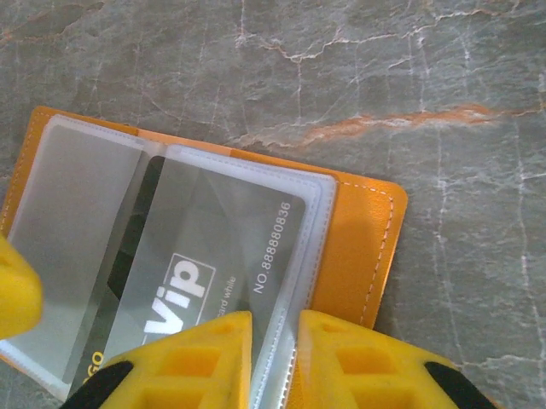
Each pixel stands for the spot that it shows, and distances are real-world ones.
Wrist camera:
Input: How far off is the spot at pixel column 480, row 204 from the spot at pixel column 357, row 267? Reply in plain English.
Output: Best guess: 3.7cm.
Input: How far off is the spot at pixel column 135, row 367 from the spot at pixel column 105, row 273? Reply in plain English.
Output: Best guess: 5.9cm.
Input: How far off is the spot at pixel column 143, row 47 from the spot at pixel column 401, row 360? Reply in plain English.
Output: Best guess: 15.0cm.
Input: How much distance separates the camera from the spot at pixel column 357, row 267? Reply in plain English.
Output: Roughly 9.1cm.
Input: From this vantage point, how far off is the spot at pixel column 105, row 273? Reply in plain English.
Output: 11.2cm or so.
Input: Report the depth difference of the spot at pixel column 312, row 43 with respect to the spot at pixel column 135, row 367. Reply in plain English.
Output: by 5.2cm
